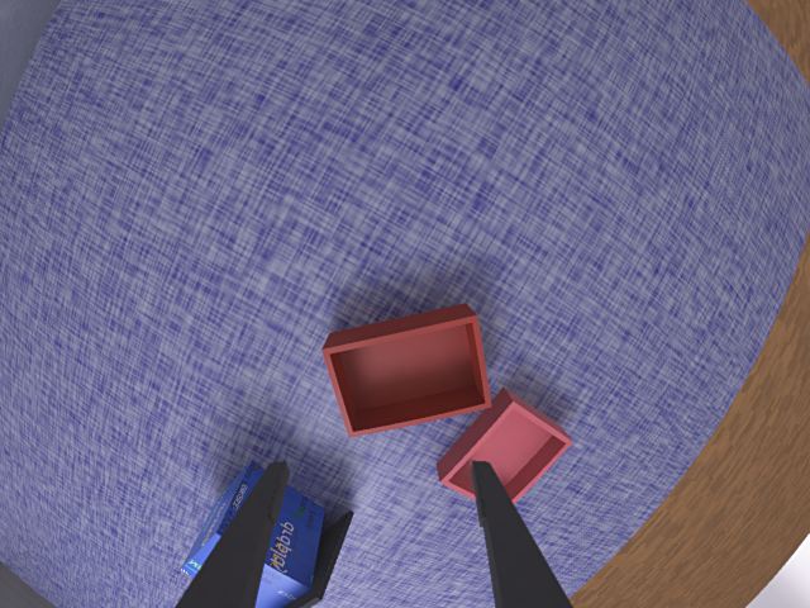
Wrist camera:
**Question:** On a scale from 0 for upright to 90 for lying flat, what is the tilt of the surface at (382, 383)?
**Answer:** 90 deg

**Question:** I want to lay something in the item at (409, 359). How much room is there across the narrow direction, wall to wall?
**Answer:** 7 cm

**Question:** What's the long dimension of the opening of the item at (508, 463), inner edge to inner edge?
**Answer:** 9 cm

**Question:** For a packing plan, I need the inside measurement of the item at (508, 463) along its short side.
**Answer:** 7 cm

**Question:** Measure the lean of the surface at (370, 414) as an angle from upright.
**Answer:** 1 deg

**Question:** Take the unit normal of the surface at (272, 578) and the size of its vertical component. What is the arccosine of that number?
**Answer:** 0 deg

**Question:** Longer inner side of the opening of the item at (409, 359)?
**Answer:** 11 cm

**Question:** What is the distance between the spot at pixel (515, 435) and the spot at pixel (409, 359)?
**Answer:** 13 cm

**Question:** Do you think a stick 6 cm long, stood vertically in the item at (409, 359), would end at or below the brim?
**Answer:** no

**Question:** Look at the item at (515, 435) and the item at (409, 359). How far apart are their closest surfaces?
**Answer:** 2 cm

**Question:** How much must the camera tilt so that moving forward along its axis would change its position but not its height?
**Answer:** 77 deg

